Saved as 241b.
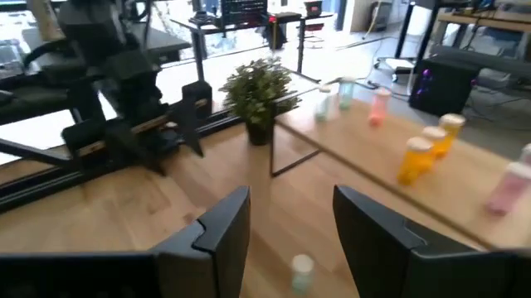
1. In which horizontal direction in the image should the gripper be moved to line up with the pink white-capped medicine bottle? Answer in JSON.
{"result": "right"}
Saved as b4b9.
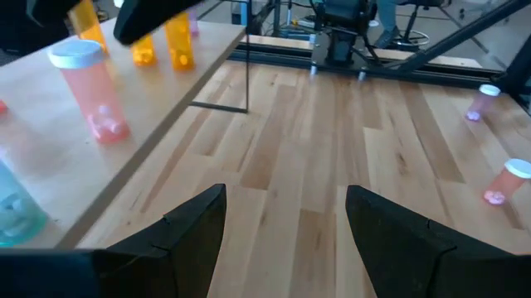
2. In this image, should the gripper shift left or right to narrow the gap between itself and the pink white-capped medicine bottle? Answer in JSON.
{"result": "left"}
